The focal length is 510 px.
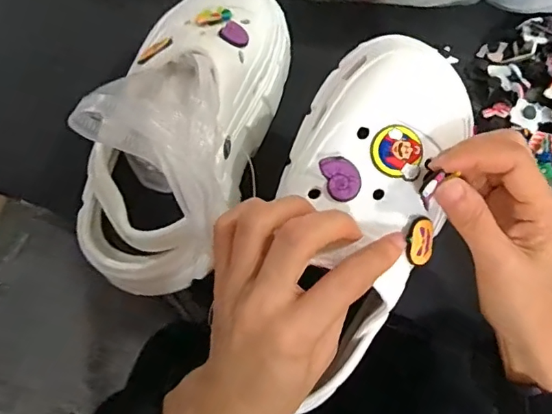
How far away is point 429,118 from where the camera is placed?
0.289 meters

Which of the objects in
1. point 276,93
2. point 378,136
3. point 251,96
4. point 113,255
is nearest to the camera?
point 378,136

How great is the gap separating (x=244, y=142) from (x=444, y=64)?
0.156 metres

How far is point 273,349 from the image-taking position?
0.833ft

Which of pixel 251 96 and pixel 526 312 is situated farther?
pixel 251 96

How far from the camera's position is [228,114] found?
343 mm

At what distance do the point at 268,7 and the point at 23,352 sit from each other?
3.518 feet

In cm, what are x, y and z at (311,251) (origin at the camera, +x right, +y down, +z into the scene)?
(1.8, 2.1, 25.0)

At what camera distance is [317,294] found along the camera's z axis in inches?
9.94

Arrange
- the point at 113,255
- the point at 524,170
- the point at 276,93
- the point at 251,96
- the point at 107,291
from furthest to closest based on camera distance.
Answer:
the point at 107,291, the point at 276,93, the point at 251,96, the point at 113,255, the point at 524,170

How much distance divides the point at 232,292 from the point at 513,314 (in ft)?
0.520

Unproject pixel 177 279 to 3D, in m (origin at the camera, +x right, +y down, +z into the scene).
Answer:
(-0.062, 0.046, 0.344)

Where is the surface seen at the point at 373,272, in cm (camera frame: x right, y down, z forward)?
(5.0, 3.3, 26.1)

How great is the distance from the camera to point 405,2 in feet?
1.466

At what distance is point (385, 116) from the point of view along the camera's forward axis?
291mm

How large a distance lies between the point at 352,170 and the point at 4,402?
112.6 cm

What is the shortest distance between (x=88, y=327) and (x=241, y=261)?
104.5cm

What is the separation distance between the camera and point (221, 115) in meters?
0.329

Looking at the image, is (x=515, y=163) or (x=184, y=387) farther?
(x=184, y=387)

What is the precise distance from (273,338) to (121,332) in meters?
1.046

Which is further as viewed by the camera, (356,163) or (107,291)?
(107,291)

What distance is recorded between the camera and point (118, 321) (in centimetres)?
122.0

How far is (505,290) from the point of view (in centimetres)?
27.8
